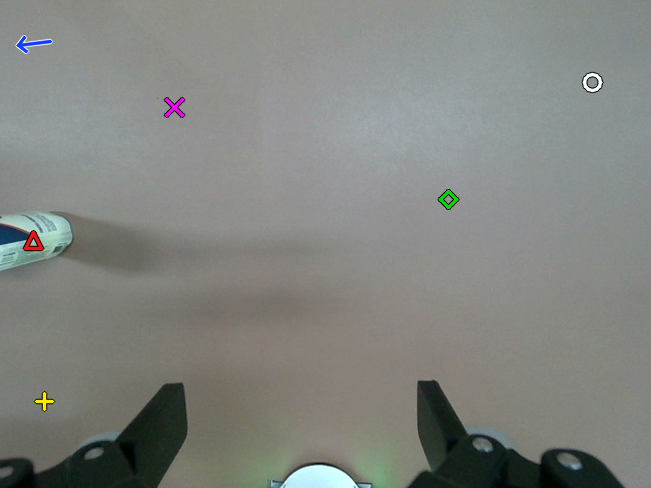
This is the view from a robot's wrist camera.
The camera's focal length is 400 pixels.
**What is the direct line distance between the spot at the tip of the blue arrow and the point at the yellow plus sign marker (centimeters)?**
around 58.8 cm

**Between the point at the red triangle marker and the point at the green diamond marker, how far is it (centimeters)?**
around 60.8 cm

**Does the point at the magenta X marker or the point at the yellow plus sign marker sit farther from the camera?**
the point at the yellow plus sign marker

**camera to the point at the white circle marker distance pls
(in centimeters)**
around 57.4 cm

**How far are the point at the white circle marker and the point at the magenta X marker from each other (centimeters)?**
around 62.5 cm

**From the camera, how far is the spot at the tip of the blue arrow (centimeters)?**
around 58.5 cm

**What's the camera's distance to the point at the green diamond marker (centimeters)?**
around 61.2 cm

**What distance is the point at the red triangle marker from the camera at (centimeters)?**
around 54.8 cm

